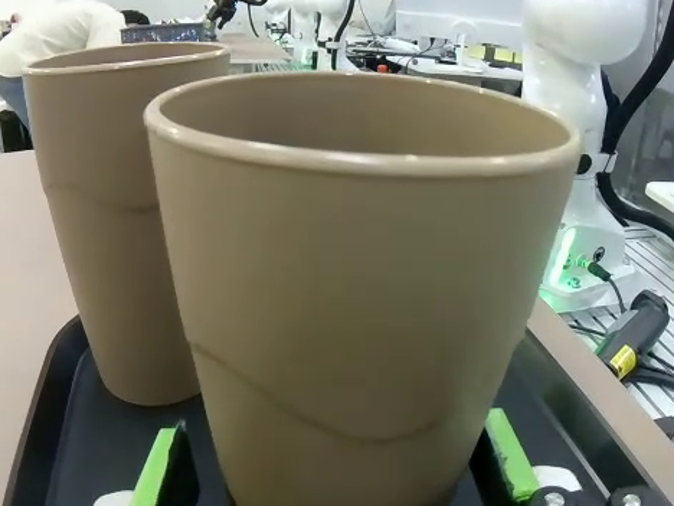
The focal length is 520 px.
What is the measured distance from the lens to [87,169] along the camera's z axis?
0.168 m

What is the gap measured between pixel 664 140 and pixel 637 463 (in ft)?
10.574

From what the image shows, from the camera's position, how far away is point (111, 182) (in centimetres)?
17.3

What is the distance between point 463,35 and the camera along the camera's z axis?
1921 mm

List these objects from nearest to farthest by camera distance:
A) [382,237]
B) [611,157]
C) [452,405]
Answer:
[382,237] < [452,405] < [611,157]

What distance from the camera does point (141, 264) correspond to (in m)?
0.194

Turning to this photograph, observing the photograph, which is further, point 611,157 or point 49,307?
point 611,157

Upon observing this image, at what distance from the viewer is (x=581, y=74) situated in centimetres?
53.0

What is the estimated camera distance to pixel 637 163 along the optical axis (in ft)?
9.647

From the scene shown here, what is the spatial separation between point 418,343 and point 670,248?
898mm

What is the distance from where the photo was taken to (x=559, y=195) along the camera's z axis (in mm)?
82

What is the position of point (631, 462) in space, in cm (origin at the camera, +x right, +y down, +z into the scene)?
(12.8, 9.0, 18.9)

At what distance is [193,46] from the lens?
214mm

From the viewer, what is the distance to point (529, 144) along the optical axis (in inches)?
4.33

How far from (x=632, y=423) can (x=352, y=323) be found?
22.9 centimetres

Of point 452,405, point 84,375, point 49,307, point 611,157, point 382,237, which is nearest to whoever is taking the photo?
point 382,237

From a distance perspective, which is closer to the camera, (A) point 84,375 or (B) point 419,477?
(B) point 419,477

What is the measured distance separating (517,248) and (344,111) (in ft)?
0.257

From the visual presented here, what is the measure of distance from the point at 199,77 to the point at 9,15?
13.950ft

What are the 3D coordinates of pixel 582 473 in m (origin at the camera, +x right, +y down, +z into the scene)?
(0.109, 0.098, 0.200)

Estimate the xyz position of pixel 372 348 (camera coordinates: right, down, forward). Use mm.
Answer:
(5, 15, 80)

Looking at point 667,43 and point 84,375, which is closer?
point 84,375

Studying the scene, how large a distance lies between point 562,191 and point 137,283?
0.166 m
